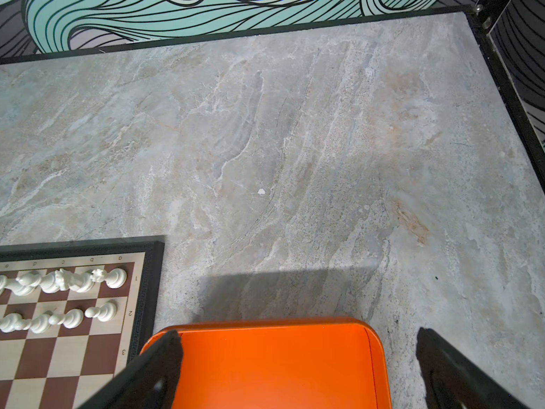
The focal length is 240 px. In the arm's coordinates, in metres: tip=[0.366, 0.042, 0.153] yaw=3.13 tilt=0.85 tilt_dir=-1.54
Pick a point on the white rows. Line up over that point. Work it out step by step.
White rows: at (60, 280)
Going straight down, the gripper lands at: (300, 327)
Gap right in the picture ≈ -0.218 m
Gap up in the picture ≈ 0.035 m
Picture right, in the arm's axes = (cos(yaw), sin(yaw)) = (cos(3.13), sin(3.13)) = (-1.000, 0.012)
Picture up, in the arm's axes = (-sin(yaw), cos(yaw)) = (-0.012, -1.000)
Move = gap right × picture right + gap up × picture up = -0.218 × (-1.000, 0.012) + 0.035 × (-0.012, -1.000) = (0.218, -0.038) m
Goal = tip + move = (0.366, 0.042) + (0.218, -0.038) = (0.584, 0.004) m
Length of the move = √(0.218² + (-0.038)²) = 0.221 m
Lined up before the move (within 0.02 m)? 0.221 ≥ 0.02, so no
